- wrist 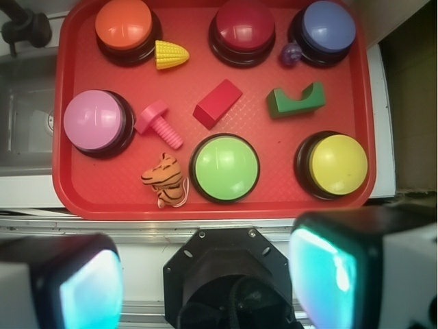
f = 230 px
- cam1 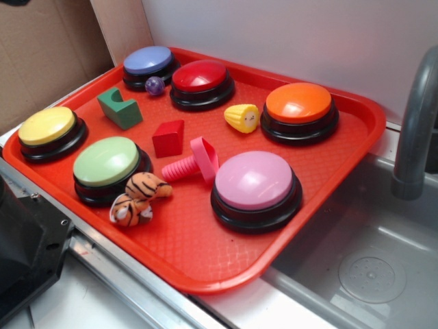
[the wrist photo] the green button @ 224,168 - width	0.083 metres
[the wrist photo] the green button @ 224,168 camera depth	0.255 metres
